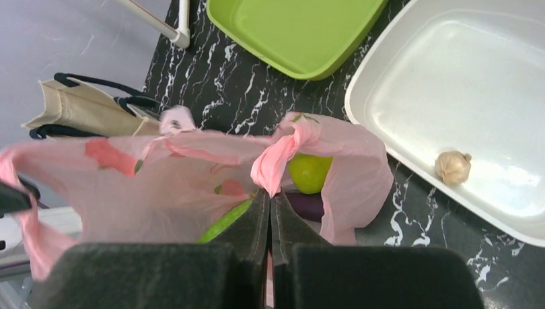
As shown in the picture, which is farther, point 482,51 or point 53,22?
point 53,22

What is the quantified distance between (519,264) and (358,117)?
312 millimetres

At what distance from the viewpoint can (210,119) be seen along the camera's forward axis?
0.693 meters

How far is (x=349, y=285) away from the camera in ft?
0.099

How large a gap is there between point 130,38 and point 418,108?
749 millimetres

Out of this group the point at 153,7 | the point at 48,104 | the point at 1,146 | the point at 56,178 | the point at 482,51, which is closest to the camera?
the point at 56,178

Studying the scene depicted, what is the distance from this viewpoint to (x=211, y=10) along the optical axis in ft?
2.091

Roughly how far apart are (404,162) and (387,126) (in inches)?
4.38

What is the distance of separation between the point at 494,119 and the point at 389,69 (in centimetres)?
18.1

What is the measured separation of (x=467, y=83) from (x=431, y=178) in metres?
0.186

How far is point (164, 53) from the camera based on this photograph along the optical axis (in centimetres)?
79.8

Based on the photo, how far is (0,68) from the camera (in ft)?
1.938

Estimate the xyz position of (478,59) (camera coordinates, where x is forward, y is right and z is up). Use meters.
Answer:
(0.461, 0.330, 0.152)

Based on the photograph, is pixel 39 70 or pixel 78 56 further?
pixel 78 56

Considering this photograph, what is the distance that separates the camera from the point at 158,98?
2.564ft

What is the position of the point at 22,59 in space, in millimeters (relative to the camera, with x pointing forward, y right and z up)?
(615, -530, 201)

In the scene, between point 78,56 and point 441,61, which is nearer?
point 441,61

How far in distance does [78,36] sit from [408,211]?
81.2 cm

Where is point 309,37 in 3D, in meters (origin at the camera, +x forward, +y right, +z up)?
(0.604, 0.076, 0.243)

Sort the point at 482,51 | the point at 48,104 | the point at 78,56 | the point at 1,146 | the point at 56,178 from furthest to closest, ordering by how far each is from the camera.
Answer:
the point at 78,56, the point at 1,146, the point at 48,104, the point at 482,51, the point at 56,178

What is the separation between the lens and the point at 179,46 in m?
0.733

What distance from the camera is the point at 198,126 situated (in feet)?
2.321

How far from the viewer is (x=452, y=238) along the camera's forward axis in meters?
0.447
